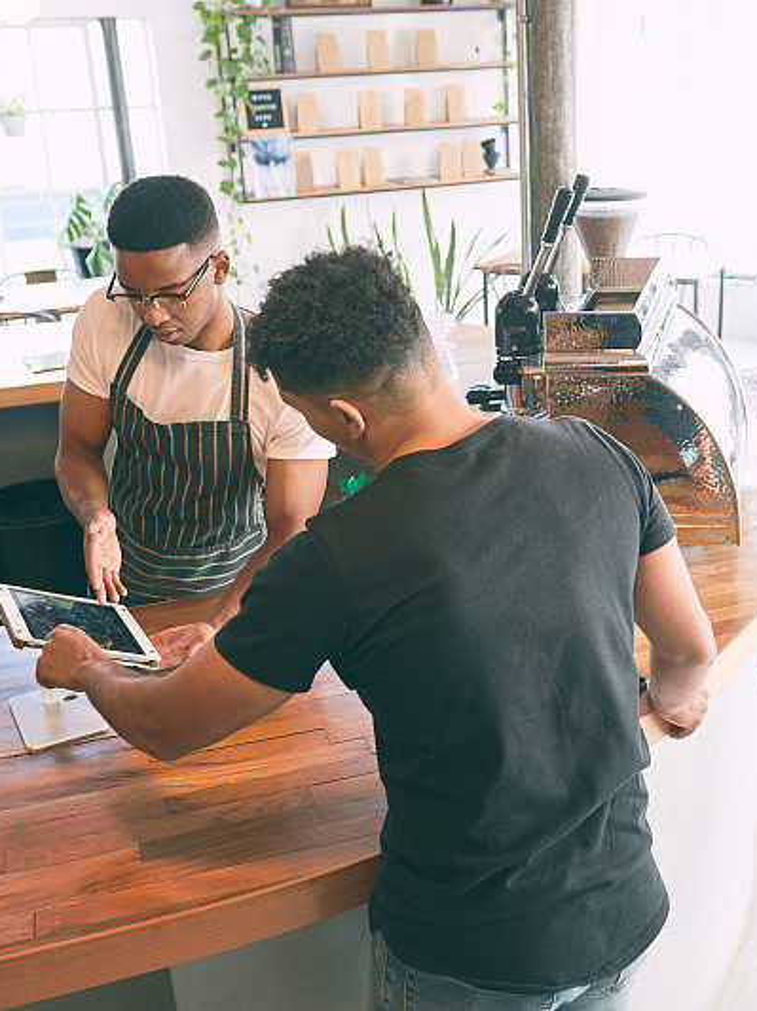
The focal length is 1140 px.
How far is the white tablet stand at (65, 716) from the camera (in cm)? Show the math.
Endpoints: (16, 730), (97, 712)
Physical size ≈ 13.4 cm
Size in the image = sqrt((97 - 16)^2 + (730 - 712)^2) = 83 px
Distance = focal length * physical size / size in the image = 1140 * 13.4 / 83 = 184.0 cm
